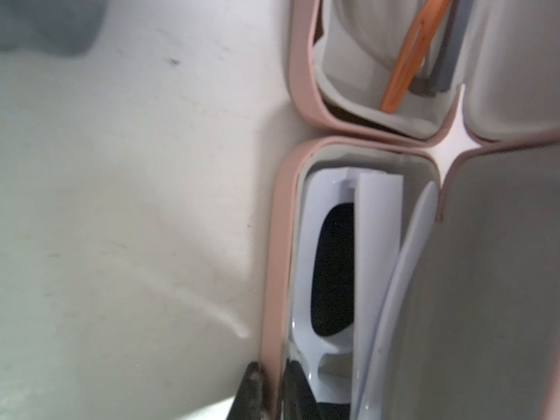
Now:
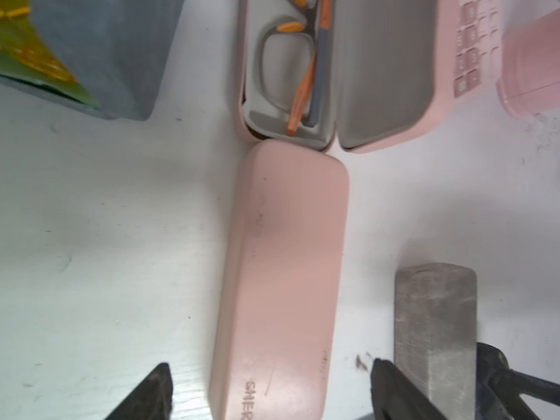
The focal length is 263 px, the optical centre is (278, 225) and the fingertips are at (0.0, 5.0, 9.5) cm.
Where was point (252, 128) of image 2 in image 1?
[326, 95]
